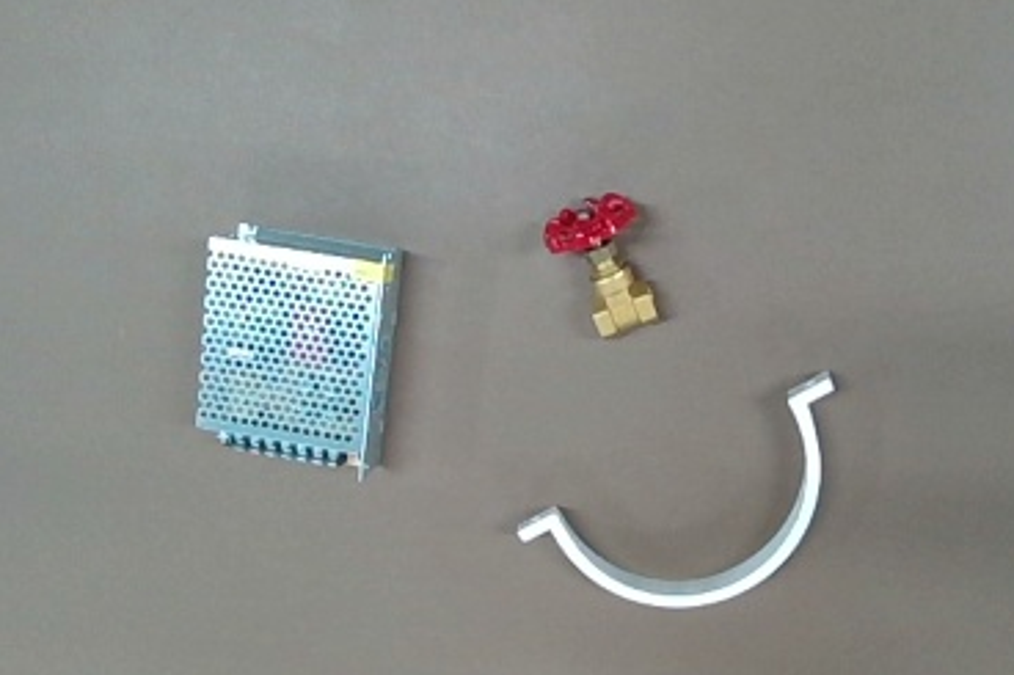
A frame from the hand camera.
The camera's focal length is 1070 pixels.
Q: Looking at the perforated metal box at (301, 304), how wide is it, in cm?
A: Approx. 10.7cm.
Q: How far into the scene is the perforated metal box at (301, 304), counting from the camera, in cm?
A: Approx. 58.9cm.
